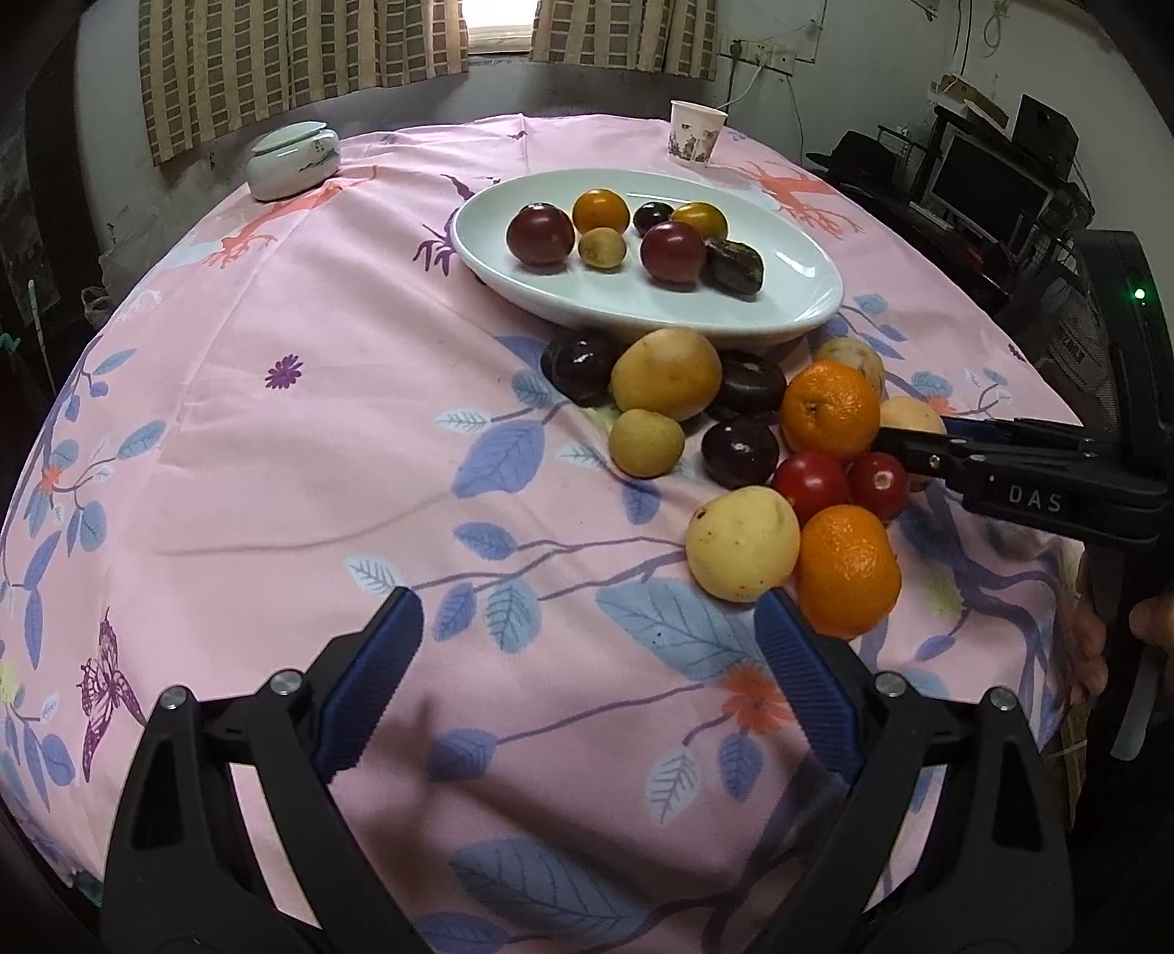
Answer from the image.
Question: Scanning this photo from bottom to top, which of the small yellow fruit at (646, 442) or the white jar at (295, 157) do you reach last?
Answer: The white jar

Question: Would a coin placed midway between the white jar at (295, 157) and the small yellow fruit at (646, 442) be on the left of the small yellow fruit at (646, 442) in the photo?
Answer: Yes

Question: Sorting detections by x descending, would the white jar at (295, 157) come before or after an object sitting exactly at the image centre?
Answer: After

